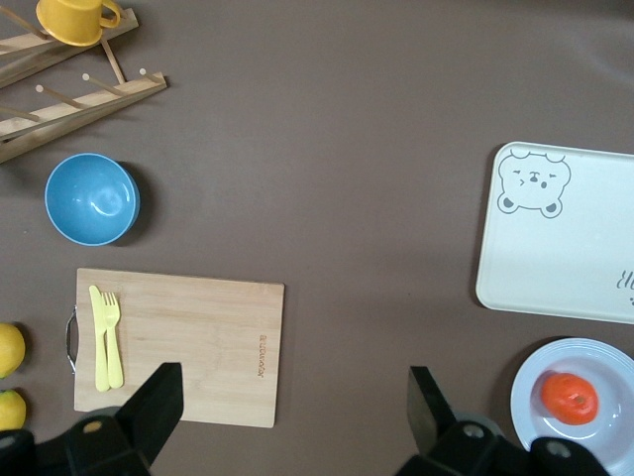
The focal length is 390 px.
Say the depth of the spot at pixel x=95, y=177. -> roughly 22.8 inches
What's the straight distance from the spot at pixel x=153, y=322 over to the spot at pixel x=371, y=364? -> roughly 14.1 inches
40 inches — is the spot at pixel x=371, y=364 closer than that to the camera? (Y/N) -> Y
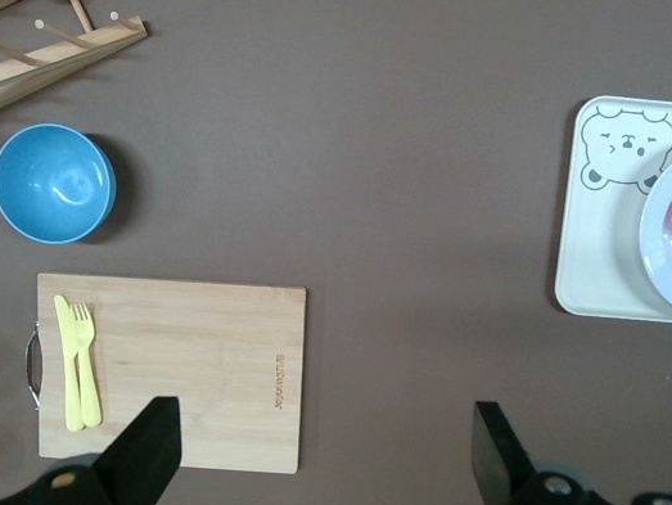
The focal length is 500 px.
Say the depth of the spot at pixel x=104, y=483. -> roughly 4.5 inches
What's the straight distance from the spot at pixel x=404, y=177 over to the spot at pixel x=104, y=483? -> roughly 20.6 inches
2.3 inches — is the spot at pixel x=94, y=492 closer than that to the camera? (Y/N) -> N
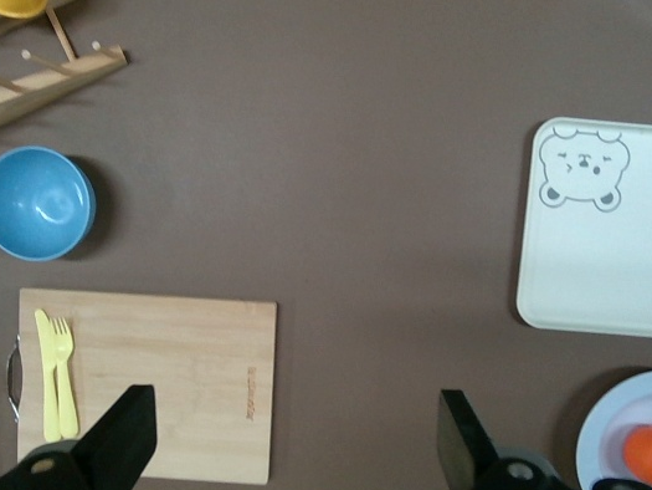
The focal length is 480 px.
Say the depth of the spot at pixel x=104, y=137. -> roughly 24.0 inches
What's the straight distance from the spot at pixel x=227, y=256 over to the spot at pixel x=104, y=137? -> roughly 8.6 inches
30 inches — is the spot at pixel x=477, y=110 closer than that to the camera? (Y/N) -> Y
